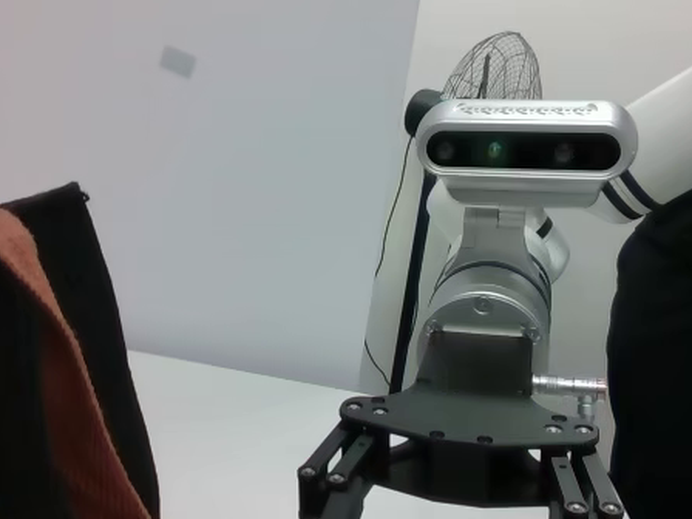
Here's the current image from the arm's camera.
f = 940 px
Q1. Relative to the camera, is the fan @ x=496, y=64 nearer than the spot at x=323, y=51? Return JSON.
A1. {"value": false}

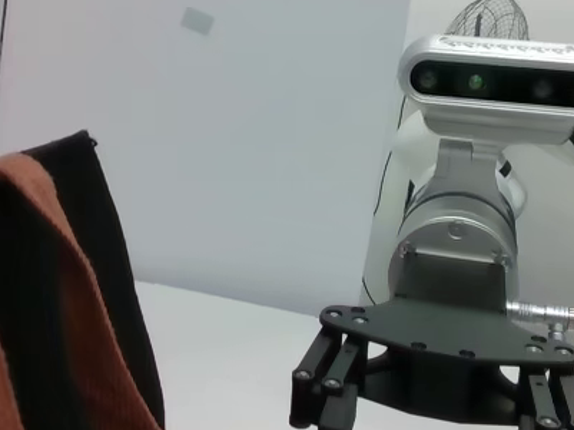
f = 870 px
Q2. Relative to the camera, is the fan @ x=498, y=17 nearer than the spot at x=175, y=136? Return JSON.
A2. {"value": false}

